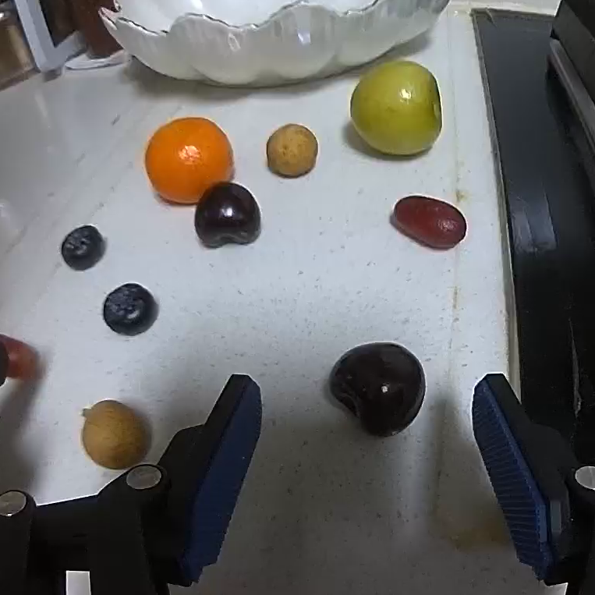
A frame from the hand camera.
the dark cherry est. width ... 1.1 inches
